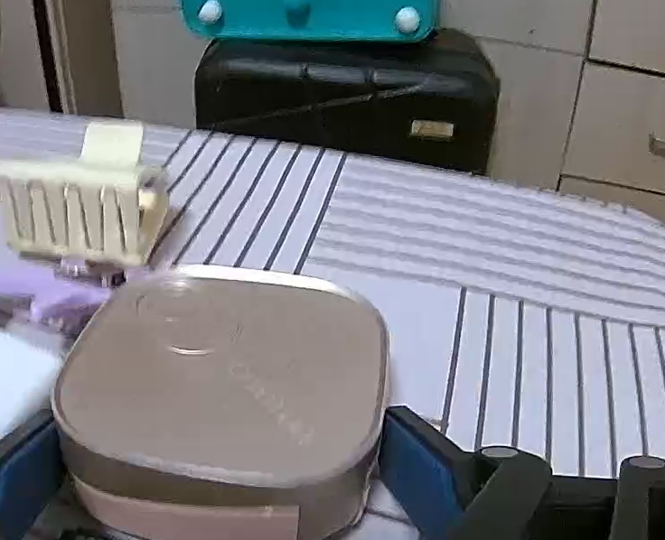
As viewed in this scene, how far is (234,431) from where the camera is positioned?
0.394 feet

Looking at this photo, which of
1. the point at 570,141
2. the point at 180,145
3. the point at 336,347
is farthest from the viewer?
the point at 570,141

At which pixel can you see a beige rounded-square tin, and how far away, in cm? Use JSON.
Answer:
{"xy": [220, 357], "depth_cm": 13.3}

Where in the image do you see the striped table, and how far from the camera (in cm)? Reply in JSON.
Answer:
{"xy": [545, 295], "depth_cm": 23.4}

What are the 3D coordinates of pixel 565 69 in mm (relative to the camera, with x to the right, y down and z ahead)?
(343, -284, 906)

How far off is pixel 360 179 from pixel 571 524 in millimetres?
211

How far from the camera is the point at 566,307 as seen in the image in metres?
0.23

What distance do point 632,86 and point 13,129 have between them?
0.87m

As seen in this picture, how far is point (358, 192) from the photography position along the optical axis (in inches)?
10.88

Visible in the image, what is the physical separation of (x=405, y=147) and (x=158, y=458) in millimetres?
695

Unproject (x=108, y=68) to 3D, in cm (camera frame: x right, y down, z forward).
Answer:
(-36.1, -33.7, 103.7)

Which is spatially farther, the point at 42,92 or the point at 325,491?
the point at 42,92

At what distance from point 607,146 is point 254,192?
84.6 cm

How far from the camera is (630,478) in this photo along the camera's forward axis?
8.6cm

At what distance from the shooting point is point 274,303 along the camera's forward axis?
0.482 ft

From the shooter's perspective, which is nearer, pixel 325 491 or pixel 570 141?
pixel 325 491

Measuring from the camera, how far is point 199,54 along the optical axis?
976 millimetres

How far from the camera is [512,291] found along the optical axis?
0.770 ft

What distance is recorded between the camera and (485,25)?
89.0 cm
